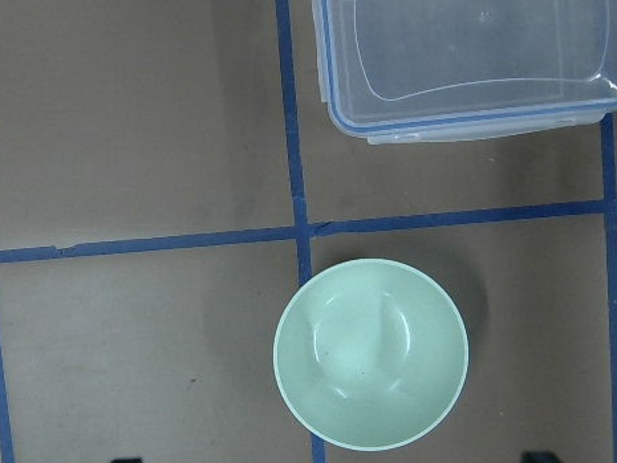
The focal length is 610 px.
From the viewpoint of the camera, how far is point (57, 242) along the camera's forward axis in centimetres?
46.9

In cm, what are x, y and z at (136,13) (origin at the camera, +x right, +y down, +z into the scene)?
(-13.0, -16.5, 46.2)

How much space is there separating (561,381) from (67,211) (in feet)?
1.341

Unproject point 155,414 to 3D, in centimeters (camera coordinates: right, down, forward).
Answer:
(-12.1, 14.5, 47.9)

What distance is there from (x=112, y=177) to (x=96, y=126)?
1.58 inches

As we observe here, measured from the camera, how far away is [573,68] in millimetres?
406

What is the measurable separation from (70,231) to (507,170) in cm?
34.0

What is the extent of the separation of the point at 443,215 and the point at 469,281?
0.056 m

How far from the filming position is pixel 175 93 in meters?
0.466

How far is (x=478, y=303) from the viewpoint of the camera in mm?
482

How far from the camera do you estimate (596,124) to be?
476 mm

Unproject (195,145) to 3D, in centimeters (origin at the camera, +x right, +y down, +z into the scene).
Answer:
(-8.7, -6.6, 46.9)

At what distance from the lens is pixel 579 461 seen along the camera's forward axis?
49.1cm

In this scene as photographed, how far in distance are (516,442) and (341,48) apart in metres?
0.333

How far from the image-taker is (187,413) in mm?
480

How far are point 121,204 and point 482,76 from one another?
0.909 ft

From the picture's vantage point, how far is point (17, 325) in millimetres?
472

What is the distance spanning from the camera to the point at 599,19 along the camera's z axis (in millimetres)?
402
